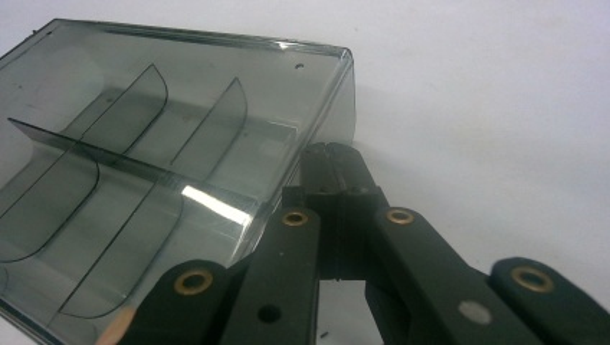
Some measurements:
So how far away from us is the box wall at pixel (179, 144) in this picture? 17.4 cm.
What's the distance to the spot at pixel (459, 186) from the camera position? The camera is 13.3 cm from the spot at pixel (459, 186).
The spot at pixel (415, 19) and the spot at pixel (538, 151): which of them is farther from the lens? The spot at pixel (415, 19) sits farther back.
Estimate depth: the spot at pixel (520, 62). It's 16.7 cm away.
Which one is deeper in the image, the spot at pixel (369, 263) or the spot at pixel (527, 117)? The spot at pixel (527, 117), it's more distant.
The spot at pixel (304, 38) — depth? That's 21.5 cm.
